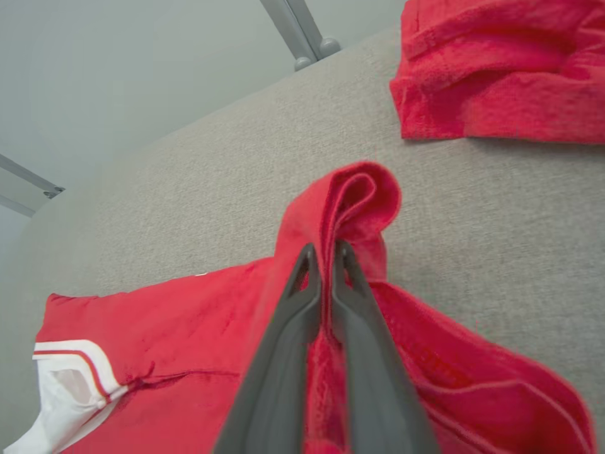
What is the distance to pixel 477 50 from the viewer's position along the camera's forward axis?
15.7 centimetres

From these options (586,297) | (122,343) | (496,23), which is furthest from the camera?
(122,343)

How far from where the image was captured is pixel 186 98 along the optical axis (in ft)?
2.378

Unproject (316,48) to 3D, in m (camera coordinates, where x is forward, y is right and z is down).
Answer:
(0.618, 0.030, -0.359)

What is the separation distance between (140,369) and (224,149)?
21.7 centimetres

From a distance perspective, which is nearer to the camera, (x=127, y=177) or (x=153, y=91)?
(x=127, y=177)

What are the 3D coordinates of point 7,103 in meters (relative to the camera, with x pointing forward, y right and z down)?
(0.762, -0.735, -0.308)

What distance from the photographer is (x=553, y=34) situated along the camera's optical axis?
0.140m

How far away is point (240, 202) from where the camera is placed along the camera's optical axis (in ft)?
0.887

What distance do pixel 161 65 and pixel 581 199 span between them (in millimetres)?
753

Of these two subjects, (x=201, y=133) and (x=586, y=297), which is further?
(x=201, y=133)

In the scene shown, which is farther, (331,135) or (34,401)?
(34,401)

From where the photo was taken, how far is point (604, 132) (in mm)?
134

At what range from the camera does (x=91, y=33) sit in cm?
60.9

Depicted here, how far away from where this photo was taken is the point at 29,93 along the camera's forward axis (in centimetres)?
73.8

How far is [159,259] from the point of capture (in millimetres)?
290

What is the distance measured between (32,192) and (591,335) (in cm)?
135.9

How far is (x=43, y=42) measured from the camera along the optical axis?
24.69 inches

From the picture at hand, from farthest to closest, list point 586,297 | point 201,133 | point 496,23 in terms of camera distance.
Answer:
1. point 201,133
2. point 496,23
3. point 586,297

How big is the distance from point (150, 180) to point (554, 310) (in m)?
0.401

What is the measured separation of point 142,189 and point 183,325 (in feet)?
0.752

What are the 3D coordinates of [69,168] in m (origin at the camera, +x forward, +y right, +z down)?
(0.958, -0.714, -0.181)

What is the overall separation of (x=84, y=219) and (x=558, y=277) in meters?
0.515
